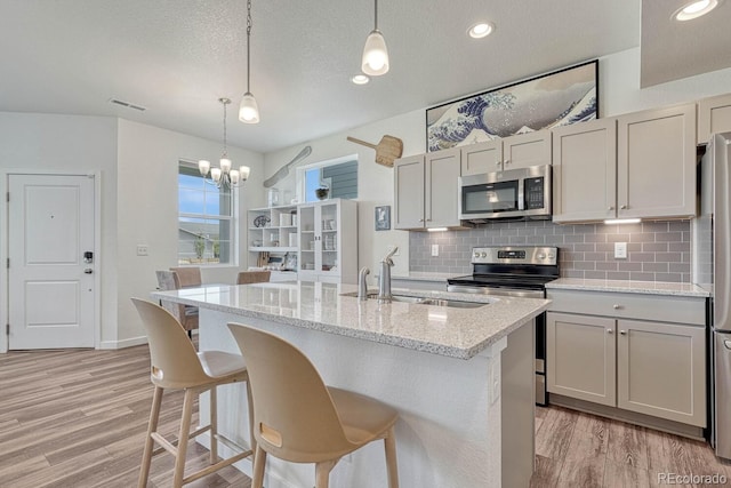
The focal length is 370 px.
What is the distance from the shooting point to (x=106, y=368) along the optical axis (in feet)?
12.1

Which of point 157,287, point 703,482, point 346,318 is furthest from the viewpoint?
point 157,287

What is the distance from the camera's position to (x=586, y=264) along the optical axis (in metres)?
3.03

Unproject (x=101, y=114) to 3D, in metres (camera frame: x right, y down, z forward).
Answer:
(-3.10, -1.51, 4.32)

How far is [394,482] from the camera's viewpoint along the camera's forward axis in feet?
3.92

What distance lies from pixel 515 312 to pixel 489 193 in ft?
6.51

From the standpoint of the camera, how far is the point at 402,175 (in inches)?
149

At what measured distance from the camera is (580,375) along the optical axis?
256cm

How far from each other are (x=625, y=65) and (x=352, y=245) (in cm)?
310

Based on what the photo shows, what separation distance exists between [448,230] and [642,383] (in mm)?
1996

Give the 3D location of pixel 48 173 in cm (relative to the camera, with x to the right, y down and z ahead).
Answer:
(-373, -83, 434)

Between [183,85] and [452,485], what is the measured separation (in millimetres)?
3785

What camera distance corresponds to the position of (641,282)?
106 inches

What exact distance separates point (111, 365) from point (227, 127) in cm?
304

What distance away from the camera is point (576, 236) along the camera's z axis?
121 inches

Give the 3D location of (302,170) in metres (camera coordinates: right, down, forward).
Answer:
(-0.93, -1.08, 5.44)

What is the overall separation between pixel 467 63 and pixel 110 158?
4.18 meters

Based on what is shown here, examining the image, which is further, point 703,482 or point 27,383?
point 27,383

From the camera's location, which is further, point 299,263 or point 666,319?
point 299,263

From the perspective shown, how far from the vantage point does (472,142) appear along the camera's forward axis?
11.8ft

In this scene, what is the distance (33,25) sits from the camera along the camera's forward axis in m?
2.57

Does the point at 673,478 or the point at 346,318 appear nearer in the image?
the point at 346,318

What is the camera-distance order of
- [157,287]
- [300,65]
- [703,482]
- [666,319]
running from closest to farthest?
[703,482] < [666,319] < [300,65] < [157,287]
